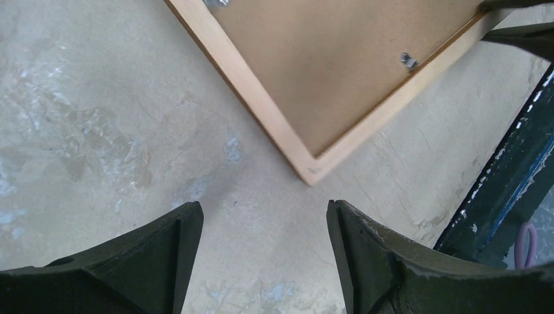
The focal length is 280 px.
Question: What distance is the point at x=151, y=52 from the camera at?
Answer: 16.5cm.

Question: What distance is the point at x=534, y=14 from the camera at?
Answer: 25.9cm.

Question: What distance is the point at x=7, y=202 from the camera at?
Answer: 16.0cm.

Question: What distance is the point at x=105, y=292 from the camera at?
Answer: 6.9cm.

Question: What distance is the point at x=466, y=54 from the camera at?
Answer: 24.8cm.

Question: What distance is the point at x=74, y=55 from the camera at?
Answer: 15.3cm.

